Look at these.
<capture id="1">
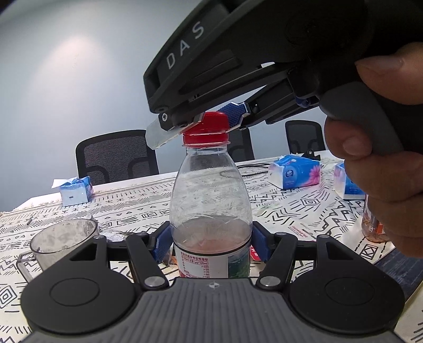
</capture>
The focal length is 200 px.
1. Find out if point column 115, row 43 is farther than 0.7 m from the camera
yes
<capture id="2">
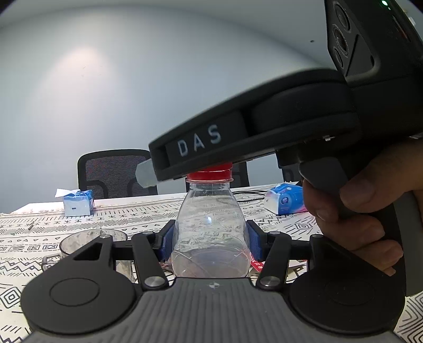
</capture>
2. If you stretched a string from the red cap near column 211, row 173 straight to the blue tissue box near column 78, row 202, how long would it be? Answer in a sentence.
I'd say 0.661 m.
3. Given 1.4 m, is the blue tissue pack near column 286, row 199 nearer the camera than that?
yes
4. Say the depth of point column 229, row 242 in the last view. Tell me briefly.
0.118 m from the camera.
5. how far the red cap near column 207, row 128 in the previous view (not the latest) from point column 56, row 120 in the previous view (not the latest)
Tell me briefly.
Close to 1.845 m.
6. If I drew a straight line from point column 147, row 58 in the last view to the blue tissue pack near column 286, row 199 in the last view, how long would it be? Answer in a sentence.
My estimate is 1.971 m.
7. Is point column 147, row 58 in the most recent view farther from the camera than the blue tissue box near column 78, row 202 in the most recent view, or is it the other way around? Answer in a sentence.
That would be point column 147, row 58 in the most recent view.
